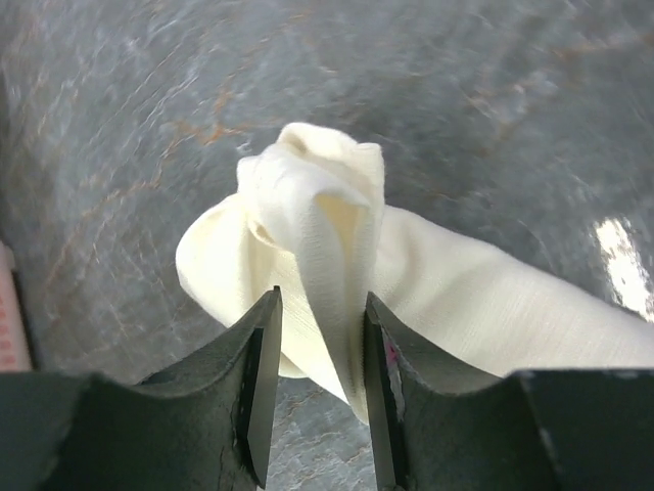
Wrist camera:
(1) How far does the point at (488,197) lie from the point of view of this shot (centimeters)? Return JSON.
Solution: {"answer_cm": 15.7}
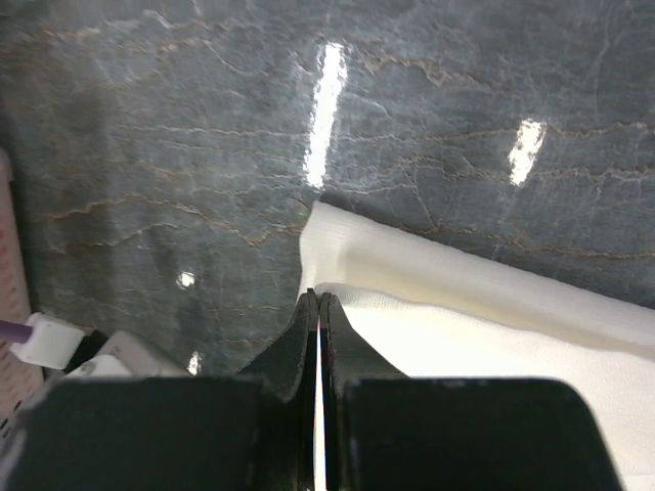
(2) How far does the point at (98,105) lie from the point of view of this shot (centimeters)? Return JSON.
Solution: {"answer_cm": 18.4}
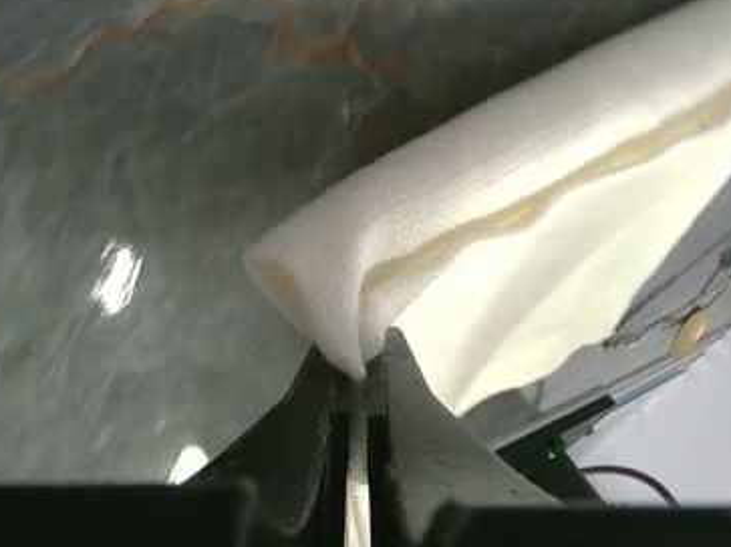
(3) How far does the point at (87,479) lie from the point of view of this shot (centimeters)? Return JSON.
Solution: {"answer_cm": 21.5}
